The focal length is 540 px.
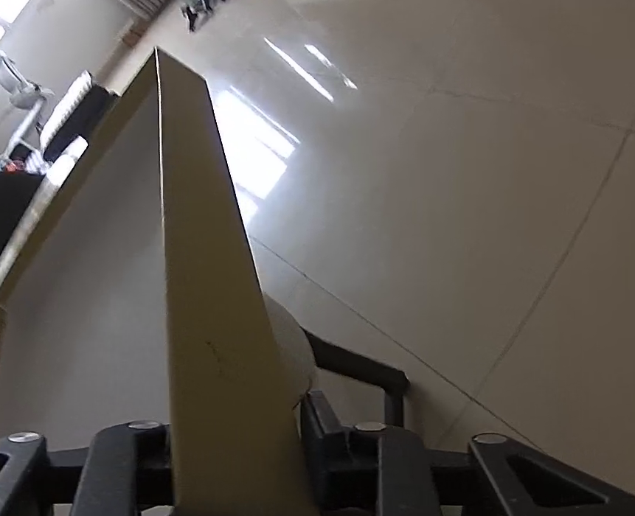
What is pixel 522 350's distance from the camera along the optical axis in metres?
0.925

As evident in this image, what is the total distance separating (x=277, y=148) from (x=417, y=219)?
737 millimetres

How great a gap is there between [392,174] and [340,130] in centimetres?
32.7

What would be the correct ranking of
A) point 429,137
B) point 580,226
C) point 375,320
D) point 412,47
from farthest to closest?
point 412,47, point 429,137, point 375,320, point 580,226

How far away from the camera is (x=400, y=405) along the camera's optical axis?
989 mm

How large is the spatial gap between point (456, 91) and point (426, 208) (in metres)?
0.358

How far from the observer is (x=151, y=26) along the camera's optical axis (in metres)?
4.329

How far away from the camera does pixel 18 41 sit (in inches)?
157.96

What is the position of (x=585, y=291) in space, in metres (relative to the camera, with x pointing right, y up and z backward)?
(0.472, -0.056, -0.893)

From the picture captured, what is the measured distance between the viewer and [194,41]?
10.376ft

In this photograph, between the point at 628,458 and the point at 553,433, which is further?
the point at 553,433

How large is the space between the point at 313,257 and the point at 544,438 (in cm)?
79.5

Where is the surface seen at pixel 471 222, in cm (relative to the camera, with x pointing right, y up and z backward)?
(32.9, 7.5, -115.0)

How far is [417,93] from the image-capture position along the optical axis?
1475mm

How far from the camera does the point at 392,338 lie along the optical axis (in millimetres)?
1148

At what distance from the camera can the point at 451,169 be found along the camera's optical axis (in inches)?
49.64

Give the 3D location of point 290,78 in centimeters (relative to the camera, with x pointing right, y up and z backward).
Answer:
(-9.5, 68.2, -203.2)

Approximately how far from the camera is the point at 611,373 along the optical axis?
789 mm

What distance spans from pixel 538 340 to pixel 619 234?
24.5 centimetres

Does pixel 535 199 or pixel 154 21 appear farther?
pixel 154 21

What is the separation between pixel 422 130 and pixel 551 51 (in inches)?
15.72

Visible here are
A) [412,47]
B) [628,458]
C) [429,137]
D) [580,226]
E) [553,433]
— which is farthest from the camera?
[412,47]

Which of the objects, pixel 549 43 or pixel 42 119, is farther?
pixel 42 119
